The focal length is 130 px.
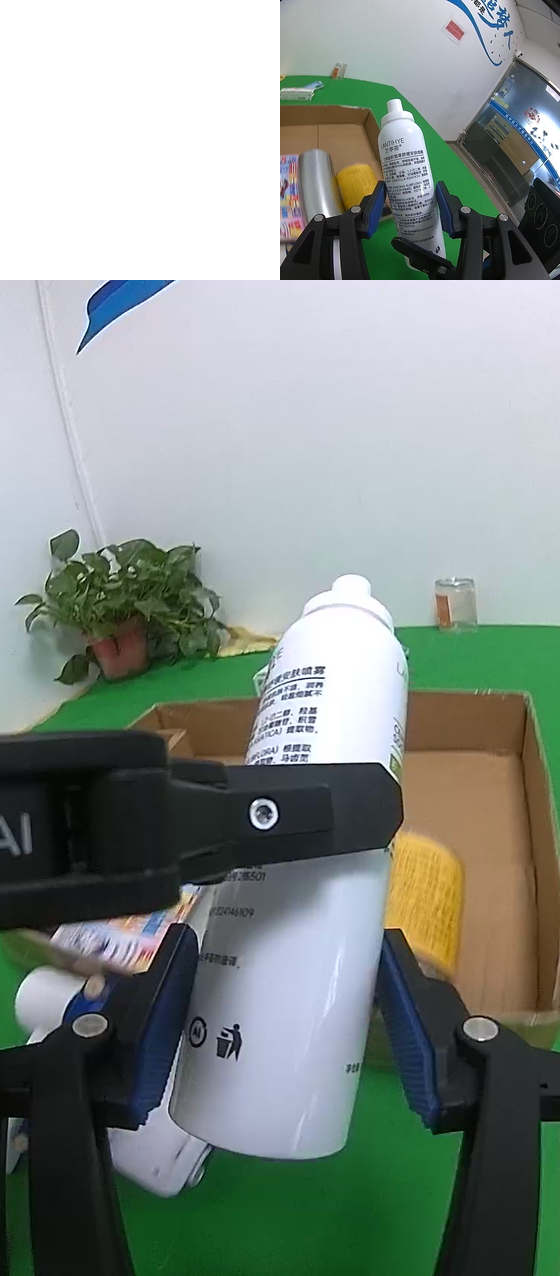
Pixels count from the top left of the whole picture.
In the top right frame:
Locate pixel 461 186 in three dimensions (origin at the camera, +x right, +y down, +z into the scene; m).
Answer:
(0.185, 0.201, 0.542)

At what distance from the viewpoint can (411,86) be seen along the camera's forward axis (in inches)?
46.80

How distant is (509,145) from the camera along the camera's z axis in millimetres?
1985

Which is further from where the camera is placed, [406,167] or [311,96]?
[311,96]

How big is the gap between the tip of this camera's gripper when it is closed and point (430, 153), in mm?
487

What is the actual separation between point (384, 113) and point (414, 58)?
641 mm

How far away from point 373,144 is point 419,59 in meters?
0.935

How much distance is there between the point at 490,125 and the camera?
2265 mm

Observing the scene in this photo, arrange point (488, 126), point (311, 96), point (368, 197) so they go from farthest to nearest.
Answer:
1. point (488, 126)
2. point (311, 96)
3. point (368, 197)

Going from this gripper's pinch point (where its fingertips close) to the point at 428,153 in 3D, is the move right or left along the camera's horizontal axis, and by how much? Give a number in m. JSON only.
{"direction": "right", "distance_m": 0.045}

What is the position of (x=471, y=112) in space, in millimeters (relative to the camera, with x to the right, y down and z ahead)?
(910, -500, 2202)

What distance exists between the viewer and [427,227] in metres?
0.094

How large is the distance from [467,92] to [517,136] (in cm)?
119.1

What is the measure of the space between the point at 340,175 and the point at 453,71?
4.846 ft

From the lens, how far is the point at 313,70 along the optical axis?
0.572m

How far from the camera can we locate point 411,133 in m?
0.108

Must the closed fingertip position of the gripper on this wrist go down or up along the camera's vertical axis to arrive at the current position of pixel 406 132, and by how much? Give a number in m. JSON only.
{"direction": "up", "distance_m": 0.049}

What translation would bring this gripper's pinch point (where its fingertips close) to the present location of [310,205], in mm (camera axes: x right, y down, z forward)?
(-189, 71, 28)

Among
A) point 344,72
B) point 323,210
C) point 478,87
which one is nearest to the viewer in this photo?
point 323,210

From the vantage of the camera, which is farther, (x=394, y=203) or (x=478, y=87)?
(x=478, y=87)

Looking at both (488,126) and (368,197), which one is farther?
(488,126)

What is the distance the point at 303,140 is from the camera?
0.300 m

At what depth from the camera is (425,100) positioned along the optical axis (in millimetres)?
1437

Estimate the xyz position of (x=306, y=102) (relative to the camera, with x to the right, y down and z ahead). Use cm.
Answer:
(-50.9, -18.4, 42.2)

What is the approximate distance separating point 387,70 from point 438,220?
107.9 centimetres

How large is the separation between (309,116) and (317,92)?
11.72 inches

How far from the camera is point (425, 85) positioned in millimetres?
1268
